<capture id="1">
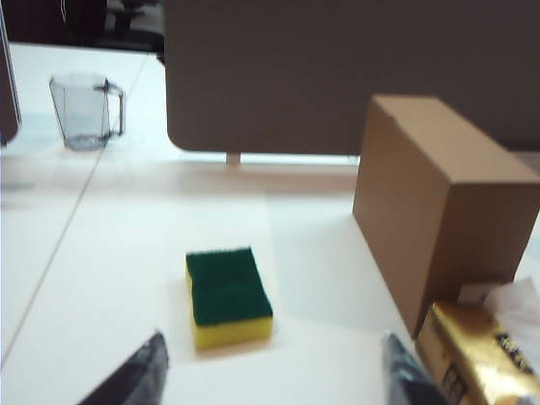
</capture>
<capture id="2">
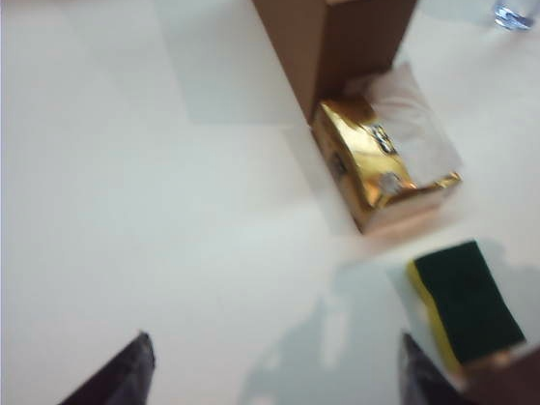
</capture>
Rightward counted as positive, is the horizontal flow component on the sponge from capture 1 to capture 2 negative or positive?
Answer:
positive
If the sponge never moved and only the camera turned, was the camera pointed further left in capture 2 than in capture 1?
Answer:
yes
